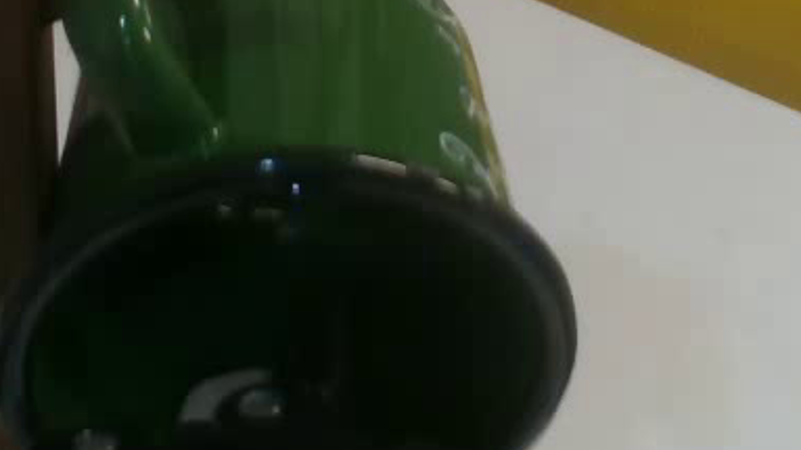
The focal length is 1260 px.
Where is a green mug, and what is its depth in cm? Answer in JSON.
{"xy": [279, 82], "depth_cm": 18.8}
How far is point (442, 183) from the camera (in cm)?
17.9
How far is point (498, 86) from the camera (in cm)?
59.7
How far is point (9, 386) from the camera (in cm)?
18.6
